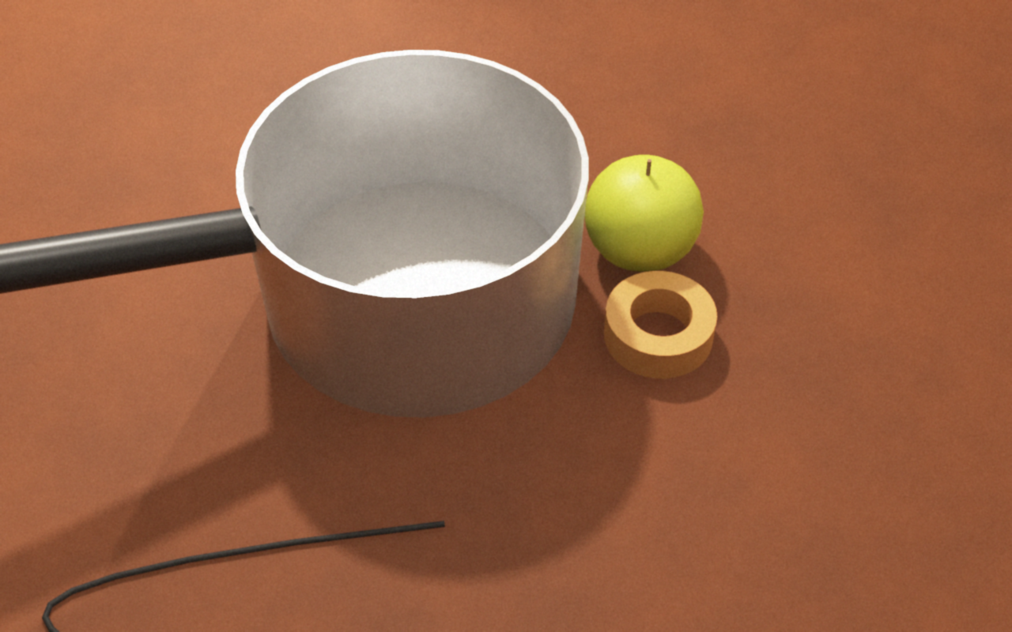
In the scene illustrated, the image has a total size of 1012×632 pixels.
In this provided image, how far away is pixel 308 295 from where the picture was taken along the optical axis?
65.7cm

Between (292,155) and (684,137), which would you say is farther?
(684,137)

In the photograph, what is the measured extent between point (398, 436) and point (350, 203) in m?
0.160

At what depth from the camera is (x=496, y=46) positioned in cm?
89.5

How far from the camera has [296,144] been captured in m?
0.748

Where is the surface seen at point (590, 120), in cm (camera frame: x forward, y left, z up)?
(85.1, -5.0, 11.7)

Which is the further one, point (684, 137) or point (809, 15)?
point (809, 15)

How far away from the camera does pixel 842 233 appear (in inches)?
31.19

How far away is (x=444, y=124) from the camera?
2.553 feet

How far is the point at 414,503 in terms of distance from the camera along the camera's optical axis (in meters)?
0.679

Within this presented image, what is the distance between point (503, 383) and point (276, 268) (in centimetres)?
12.8

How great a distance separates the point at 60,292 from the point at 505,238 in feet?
0.790

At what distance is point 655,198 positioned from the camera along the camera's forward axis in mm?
732

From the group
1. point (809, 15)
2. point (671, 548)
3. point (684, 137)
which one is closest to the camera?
point (671, 548)

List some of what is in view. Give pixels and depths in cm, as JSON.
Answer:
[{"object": "pot", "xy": [386, 218], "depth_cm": 79.3}]

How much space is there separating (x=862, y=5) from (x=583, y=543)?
0.444 metres

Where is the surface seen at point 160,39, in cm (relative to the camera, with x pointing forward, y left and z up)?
(89.8, 21.7, 17.4)

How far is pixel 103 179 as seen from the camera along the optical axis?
2.684 feet
